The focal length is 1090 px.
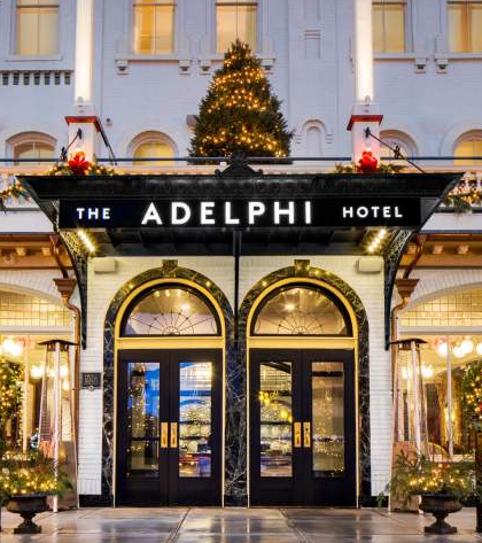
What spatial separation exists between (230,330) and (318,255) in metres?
2.10

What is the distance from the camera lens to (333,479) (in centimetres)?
1950

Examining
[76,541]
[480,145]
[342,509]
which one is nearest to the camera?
[76,541]

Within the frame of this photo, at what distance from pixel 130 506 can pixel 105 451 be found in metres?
1.06

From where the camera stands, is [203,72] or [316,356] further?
[203,72]

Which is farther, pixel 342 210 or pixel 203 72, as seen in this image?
pixel 203 72

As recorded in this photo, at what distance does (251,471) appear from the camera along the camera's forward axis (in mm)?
19460

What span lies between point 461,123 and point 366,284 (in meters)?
6.28

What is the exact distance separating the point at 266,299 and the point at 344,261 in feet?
5.20

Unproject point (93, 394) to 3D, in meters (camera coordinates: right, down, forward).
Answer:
(-2.65, 2.20, 19.61)

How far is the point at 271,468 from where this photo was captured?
1952cm

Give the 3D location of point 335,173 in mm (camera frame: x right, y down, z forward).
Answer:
(1408, -1451, 16137)

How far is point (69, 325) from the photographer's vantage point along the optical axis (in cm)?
2036

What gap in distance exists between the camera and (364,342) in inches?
773

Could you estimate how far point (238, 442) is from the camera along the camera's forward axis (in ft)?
63.5

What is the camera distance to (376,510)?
61.4 ft

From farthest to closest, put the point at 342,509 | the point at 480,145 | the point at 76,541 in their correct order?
the point at 480,145 → the point at 342,509 → the point at 76,541

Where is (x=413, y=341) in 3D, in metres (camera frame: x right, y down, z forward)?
(2.92, 1.18, 18.42)

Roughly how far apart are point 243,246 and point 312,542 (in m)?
6.70

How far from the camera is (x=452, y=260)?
19.8 meters

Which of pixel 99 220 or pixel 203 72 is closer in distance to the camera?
pixel 99 220

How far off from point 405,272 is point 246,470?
14.8 feet

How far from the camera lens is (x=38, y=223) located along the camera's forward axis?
19268 millimetres
